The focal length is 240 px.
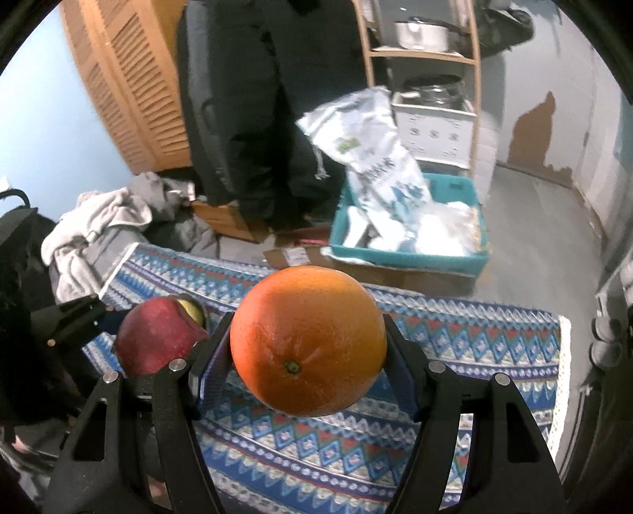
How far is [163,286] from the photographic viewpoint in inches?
21.21

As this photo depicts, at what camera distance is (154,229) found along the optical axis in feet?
2.91

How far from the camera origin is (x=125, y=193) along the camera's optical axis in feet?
2.18

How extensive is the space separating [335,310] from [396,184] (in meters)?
0.50

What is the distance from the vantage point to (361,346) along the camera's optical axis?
78mm

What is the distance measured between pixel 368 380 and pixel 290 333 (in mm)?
35

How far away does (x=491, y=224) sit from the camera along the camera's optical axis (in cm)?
84.0

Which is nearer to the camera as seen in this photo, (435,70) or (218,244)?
(435,70)

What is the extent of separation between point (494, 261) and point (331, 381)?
977mm

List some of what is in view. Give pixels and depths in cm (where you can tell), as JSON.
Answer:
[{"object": "wooden shelf", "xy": [427, 55]}, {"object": "red apple", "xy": [155, 342], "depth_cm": 11.9}, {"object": "teal crate", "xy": [412, 257], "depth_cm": 44.8}]

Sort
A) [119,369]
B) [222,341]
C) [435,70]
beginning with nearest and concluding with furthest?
[222,341] → [119,369] → [435,70]

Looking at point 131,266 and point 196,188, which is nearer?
point 131,266

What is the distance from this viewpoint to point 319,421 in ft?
0.96

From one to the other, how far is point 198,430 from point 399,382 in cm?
36.7

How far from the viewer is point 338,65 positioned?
1.494 feet

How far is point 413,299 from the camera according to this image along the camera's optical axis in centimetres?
35.7

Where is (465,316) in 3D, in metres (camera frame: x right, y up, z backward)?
(0.249, -0.095, -0.315)

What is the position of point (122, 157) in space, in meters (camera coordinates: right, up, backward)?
(-1.005, 0.541, -0.976)
